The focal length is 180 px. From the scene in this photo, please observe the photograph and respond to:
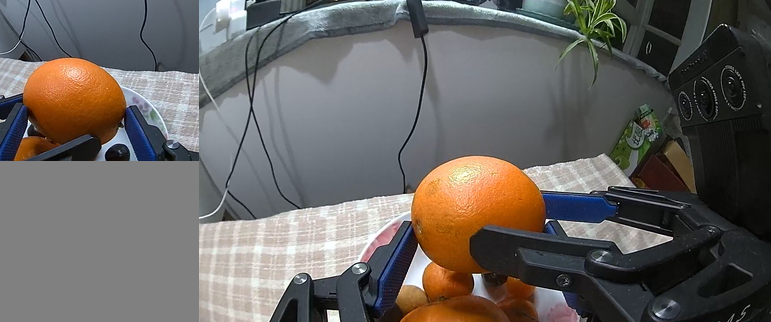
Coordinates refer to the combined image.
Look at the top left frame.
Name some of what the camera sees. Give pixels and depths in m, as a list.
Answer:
- dark grape [117,154]: 0.169 m

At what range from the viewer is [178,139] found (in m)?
0.179

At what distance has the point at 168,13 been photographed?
0.321 meters

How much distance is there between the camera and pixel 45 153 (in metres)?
0.090

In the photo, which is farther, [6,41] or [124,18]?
[6,41]

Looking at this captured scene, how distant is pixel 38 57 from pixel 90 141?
64.2 cm

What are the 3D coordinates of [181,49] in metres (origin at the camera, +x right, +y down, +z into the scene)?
(0.188, -0.064, 0.379)

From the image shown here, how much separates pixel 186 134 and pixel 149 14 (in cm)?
25.1

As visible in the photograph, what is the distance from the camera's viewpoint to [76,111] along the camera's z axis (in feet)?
0.341

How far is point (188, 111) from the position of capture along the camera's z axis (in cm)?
19.3

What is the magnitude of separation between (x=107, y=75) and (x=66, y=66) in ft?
0.092

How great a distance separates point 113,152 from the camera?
6.74 inches

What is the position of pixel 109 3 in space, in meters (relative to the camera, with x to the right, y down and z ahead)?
(0.025, -0.158, 0.356)

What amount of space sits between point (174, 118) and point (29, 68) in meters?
0.277

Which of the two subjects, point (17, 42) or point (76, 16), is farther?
point (17, 42)

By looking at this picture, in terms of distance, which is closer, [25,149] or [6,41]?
[25,149]

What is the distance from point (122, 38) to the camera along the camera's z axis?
1.398ft

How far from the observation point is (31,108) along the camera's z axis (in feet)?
0.364
